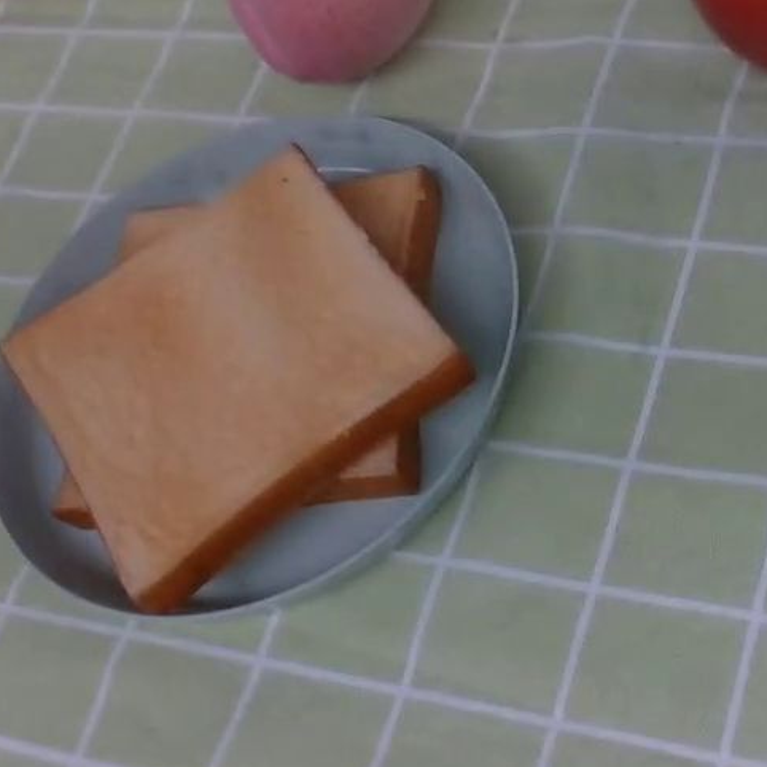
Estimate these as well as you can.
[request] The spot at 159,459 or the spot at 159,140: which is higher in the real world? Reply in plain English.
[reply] The one that's higher is the spot at 159,459.
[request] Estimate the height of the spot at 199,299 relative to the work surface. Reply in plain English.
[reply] The spot at 199,299 is 4cm above the work surface.
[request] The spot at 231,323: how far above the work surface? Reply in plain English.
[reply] Measured up from the work surface, the spot at 231,323 is at 4cm.
